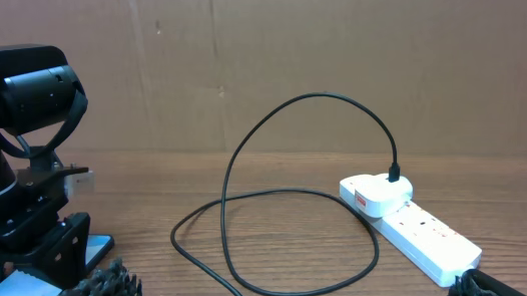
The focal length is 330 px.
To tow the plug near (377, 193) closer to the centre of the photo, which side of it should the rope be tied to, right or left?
Left.
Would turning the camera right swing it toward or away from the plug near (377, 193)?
Toward.
